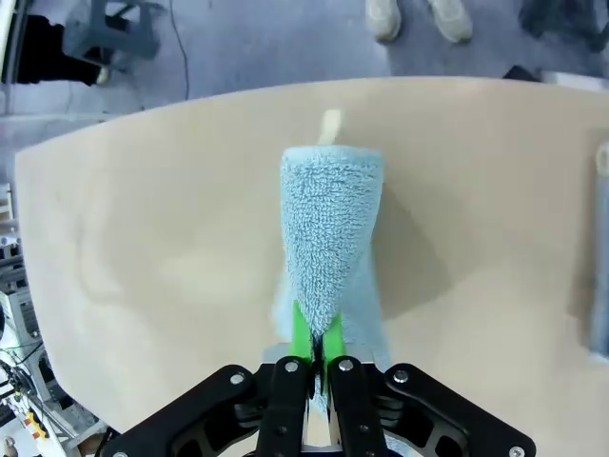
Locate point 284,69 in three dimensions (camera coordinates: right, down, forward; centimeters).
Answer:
(-7.8, -62.5, 119.9)

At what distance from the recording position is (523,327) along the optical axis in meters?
0.251

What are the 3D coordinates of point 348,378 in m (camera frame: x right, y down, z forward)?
(0.013, 0.043, 0.099)

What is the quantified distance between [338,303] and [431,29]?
116.3 centimetres

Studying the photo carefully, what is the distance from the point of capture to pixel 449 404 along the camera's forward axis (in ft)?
0.279

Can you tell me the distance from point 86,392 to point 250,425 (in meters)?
0.750

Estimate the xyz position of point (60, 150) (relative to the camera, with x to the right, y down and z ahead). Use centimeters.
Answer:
(-41.8, -14.5, 47.2)

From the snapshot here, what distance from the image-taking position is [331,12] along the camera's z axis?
42.54 inches

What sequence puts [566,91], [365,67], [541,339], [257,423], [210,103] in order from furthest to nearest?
1. [365,67]
2. [210,103]
3. [541,339]
4. [566,91]
5. [257,423]

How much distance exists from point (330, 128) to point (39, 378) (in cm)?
184.0

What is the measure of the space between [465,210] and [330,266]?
0.176 m

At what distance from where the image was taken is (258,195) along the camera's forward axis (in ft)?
1.076

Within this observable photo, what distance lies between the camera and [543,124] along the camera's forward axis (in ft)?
0.707

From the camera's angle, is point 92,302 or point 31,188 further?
point 31,188

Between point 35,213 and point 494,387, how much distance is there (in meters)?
0.800

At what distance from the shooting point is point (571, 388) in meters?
0.236

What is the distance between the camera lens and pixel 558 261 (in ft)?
0.754

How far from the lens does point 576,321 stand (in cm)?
22.9

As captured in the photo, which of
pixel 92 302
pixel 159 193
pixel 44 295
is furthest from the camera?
pixel 44 295

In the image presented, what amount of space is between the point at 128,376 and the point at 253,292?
1.104 feet

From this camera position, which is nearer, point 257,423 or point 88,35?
point 257,423

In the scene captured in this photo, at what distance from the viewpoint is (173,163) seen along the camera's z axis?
0.365 meters
